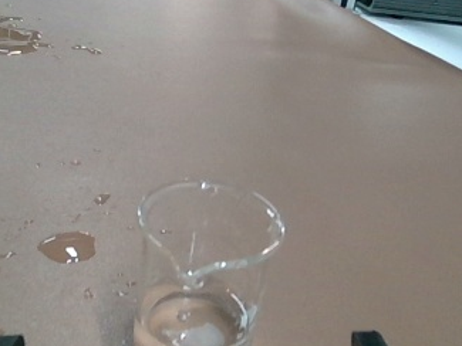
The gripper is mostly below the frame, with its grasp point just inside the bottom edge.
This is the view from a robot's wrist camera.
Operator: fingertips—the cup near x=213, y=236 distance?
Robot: 4.5 inches
